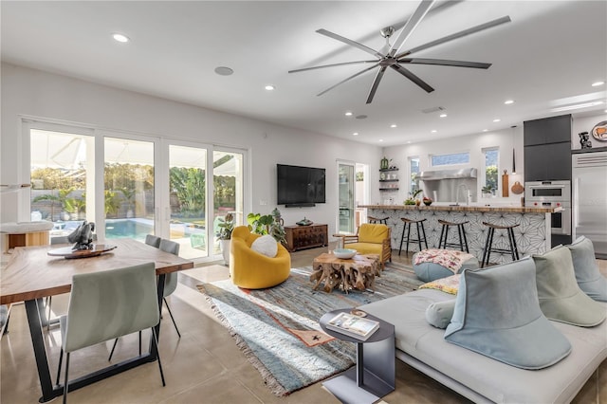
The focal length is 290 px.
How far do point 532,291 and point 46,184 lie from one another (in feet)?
18.0

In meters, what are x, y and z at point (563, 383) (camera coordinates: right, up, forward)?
(1.27, -0.88, 1.40)

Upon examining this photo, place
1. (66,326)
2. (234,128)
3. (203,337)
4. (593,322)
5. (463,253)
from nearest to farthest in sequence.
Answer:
(66,326), (593,322), (203,337), (463,253), (234,128)

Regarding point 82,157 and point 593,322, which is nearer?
point 593,322

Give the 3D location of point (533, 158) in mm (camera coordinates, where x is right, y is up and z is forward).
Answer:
(4895, 919, 6105)

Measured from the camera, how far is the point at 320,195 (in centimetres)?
741

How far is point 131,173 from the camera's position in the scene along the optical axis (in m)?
4.62

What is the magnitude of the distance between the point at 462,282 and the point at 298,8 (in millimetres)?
2510

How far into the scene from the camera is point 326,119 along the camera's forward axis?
606 centimetres

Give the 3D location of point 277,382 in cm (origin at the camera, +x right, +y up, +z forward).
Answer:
(-17, -121, 192)

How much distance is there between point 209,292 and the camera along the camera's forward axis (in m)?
3.68

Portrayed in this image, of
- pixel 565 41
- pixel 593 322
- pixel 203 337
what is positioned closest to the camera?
pixel 593 322

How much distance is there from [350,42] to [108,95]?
381 cm

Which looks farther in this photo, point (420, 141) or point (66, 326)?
point (420, 141)

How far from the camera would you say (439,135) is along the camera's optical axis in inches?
302

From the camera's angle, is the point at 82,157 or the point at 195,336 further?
the point at 82,157

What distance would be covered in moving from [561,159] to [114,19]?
7.67 meters

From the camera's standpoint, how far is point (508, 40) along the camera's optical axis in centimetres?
303

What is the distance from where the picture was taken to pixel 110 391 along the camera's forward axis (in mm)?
1853

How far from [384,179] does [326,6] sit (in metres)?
7.19

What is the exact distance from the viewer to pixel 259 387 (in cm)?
189

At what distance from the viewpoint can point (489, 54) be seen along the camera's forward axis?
3350 mm

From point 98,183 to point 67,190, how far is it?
14.6 inches
